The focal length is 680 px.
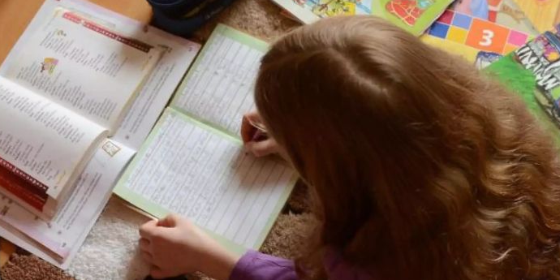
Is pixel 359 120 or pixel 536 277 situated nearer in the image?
pixel 359 120

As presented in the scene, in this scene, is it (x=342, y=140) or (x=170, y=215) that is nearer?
(x=342, y=140)

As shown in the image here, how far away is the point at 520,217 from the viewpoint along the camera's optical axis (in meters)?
0.57

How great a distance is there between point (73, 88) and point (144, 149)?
128 millimetres

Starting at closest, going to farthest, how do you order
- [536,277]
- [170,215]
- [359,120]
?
[359,120]
[536,277]
[170,215]

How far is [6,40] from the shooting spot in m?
0.93

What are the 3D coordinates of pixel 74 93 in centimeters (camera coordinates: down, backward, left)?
(-6, -89, 27)

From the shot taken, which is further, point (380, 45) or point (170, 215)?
point (170, 215)

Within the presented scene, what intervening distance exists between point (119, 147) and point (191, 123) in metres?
0.09

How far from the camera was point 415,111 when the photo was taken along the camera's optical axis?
483 millimetres

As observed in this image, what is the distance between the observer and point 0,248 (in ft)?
2.73

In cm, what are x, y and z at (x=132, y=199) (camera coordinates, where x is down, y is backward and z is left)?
(7, -84, 18)

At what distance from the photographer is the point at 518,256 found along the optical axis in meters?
0.57

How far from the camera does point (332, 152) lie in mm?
504

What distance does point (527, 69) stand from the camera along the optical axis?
2.77 feet

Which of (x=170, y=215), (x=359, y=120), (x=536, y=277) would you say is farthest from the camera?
(x=170, y=215)

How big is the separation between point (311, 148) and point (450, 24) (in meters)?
0.45

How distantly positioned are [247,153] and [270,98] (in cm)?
33

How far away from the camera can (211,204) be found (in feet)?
2.74

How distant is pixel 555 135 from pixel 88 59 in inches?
23.7

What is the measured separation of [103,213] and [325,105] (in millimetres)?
452

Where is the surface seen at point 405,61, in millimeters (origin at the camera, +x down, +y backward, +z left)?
(-57, -490, -91)

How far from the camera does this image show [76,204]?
33.2 inches
